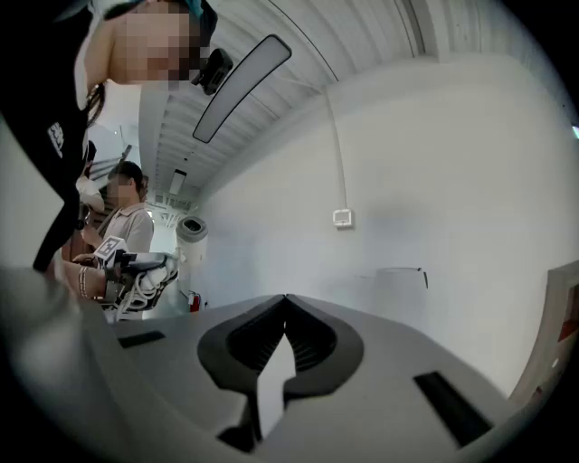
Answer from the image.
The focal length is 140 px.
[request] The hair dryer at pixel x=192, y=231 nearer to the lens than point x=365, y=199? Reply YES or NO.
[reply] YES
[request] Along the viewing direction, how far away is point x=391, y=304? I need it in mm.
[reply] Maybe 288 mm.
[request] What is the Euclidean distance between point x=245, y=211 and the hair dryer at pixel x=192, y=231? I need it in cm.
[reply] Around 114.5 cm.
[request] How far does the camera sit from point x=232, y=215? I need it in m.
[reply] About 1.569 m from the camera.
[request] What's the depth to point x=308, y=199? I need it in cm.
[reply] That's 82.8 cm.
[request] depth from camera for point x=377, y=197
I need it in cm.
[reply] Depth: 54.8 cm.
